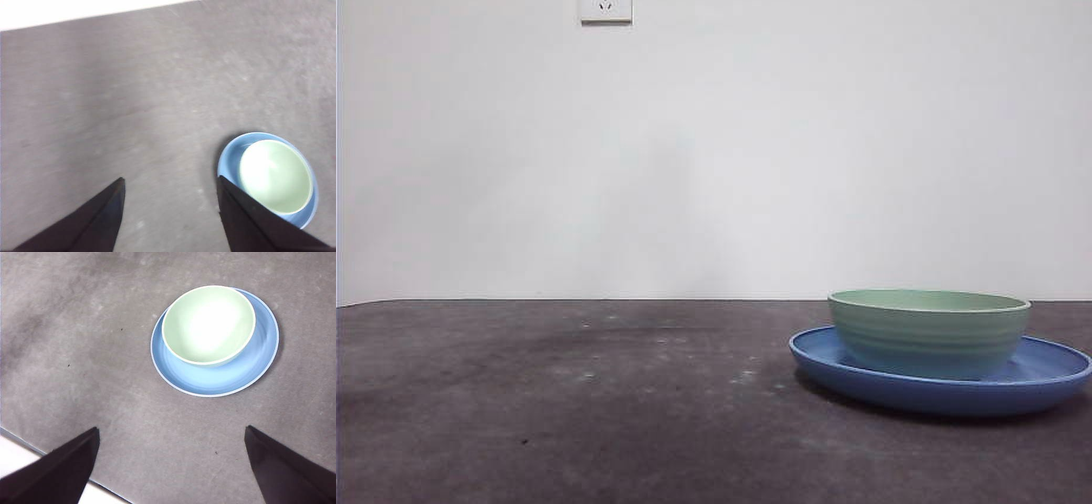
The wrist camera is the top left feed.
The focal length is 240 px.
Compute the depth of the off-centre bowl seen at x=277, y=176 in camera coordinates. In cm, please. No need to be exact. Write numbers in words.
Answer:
forty-nine centimetres
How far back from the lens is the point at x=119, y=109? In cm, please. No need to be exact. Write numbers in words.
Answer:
fifty centimetres
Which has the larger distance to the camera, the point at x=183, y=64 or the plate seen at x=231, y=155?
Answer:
the point at x=183, y=64
